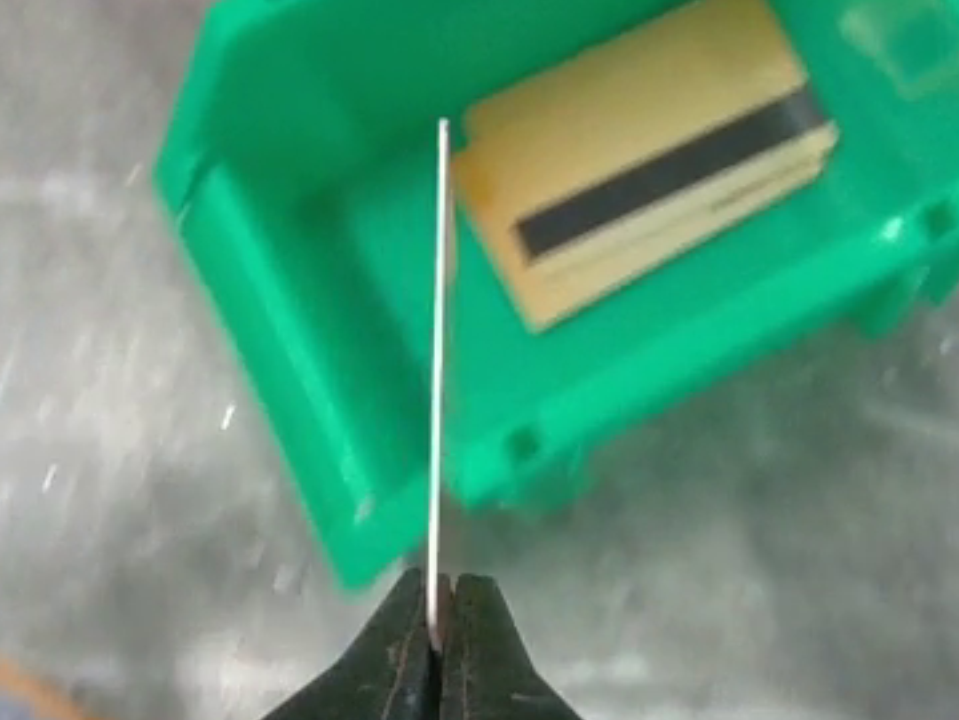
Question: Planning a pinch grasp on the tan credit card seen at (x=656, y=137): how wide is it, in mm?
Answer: 60 mm

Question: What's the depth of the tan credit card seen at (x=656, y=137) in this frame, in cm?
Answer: 30.1 cm

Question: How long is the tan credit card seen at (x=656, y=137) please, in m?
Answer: 0.093 m

